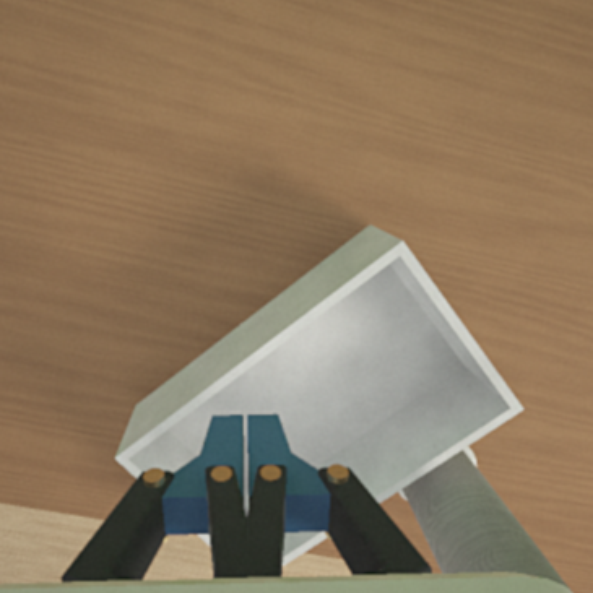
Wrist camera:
How far sideways must you move the gripper to be aligned with the surface at (322, 15)?
It comes to 6.7 centimetres right.
Gripper needs to go left or right to reach the bin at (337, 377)?
From what I can see, right.
how much left or right till im lined up with the surface at (483, 49)
That's 20.7 centimetres right.
Is the surface at (494, 320) further left than the gripper is? Return a boolean.
false
From what the wrist cam shows, up or down to be dead-on the surface at (483, 49)?
Head up to aim at the surface at (483, 49).
Along the approach axis, how far is the bin ahead of the jaws?
29.6 centimetres more.
In the camera on the hand, the surface at (322, 15) is how much up or down from the gripper center line?
17.6 centimetres up.
